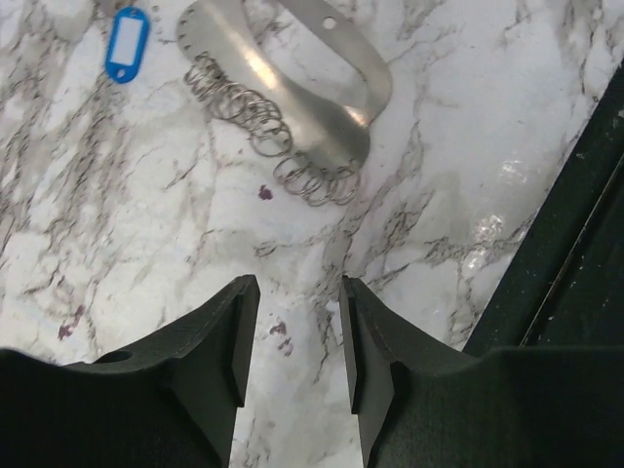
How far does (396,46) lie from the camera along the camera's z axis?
0.737ft

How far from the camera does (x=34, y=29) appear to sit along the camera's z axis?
255mm

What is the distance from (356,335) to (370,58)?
0.575ft

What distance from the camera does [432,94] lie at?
0.22m

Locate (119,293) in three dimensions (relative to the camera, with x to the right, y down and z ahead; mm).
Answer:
(-120, 34, 233)

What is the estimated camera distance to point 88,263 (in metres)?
0.24

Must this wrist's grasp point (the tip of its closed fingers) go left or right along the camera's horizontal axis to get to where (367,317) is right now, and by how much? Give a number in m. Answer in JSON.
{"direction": "right", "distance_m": 0.021}

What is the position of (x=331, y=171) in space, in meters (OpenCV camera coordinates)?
(0.010, -0.039, 0.223)

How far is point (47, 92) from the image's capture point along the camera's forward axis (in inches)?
9.86

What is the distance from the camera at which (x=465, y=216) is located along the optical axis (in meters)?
0.21

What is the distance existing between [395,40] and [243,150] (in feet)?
0.37

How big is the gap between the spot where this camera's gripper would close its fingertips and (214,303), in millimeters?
44

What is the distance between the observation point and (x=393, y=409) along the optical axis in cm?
6.6

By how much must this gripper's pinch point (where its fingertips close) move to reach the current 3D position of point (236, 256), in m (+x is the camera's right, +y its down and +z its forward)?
(-0.040, -0.008, 0.077)

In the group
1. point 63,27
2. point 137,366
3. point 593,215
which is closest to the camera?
point 137,366

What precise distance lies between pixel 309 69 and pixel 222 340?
0.602ft

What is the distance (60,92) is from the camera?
0.817ft

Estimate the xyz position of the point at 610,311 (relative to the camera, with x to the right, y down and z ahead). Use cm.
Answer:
(15.6, 3.9, 20.0)

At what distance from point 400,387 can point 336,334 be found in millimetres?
157

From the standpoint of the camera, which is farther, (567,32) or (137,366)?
(567,32)

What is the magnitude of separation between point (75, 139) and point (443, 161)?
230mm

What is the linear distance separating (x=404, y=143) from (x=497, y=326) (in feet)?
0.37

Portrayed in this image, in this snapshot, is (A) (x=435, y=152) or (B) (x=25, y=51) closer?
(A) (x=435, y=152)

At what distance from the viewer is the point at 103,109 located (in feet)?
0.80

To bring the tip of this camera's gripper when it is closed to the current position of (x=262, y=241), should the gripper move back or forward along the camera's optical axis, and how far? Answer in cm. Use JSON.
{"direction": "forward", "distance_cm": 7.5}

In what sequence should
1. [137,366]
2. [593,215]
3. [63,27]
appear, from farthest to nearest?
[63,27]
[593,215]
[137,366]

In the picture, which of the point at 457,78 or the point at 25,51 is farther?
the point at 25,51
